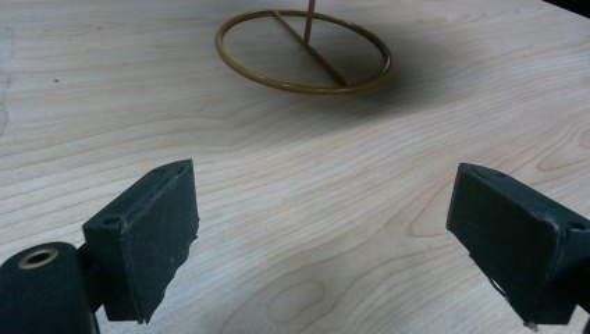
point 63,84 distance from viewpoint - 199 millimeters
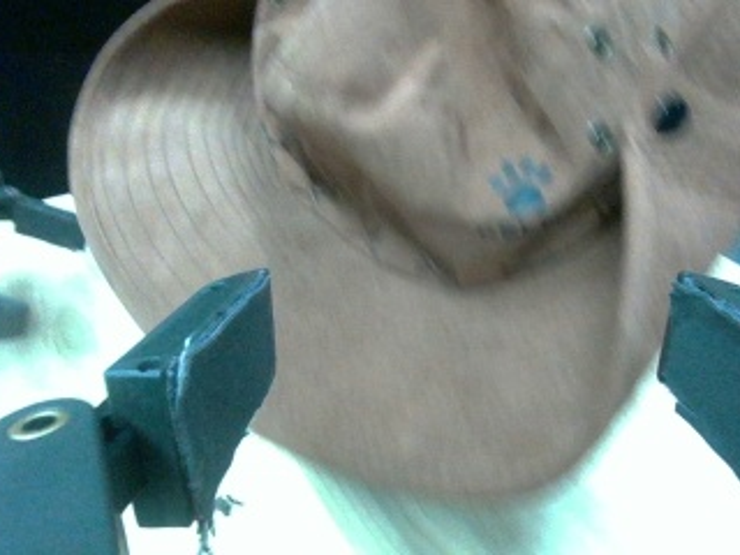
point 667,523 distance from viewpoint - 250 millimeters
